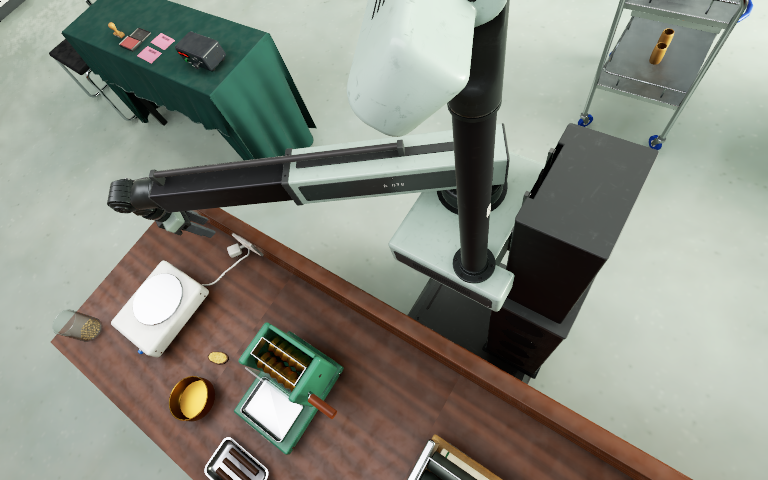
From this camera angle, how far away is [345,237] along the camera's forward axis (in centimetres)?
236.0

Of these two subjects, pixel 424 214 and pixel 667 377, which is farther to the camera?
pixel 667 377

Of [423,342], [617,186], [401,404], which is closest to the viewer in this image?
[617,186]

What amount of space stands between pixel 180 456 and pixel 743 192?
2.604m

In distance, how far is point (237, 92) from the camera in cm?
203.6

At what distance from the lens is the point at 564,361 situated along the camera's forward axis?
1878 mm

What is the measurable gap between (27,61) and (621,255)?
4.896 metres

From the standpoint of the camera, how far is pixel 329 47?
306.4cm

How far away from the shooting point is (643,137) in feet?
7.477

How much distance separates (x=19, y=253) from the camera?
2770 millimetres

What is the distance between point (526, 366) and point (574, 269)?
0.897 meters

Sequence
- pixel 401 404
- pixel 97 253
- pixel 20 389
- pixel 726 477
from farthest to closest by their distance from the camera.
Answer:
pixel 97 253, pixel 20 389, pixel 726 477, pixel 401 404

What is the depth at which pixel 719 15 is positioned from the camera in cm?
158.3

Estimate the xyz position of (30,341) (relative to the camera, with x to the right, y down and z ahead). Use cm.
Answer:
(-205.3, 58.9, 245.8)

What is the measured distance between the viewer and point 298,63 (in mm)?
3053

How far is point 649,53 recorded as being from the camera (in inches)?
82.82

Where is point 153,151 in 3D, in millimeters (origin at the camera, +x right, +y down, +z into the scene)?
(-1604, -616, 2944)

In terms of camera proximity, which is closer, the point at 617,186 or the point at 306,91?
the point at 617,186

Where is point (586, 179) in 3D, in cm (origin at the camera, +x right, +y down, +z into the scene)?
(36.4, -10.9, 76.1)

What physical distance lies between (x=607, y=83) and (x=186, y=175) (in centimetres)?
199.9

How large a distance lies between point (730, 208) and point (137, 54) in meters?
3.036

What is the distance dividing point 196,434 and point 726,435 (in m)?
1.937

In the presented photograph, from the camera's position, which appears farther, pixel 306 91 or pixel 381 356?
pixel 306 91
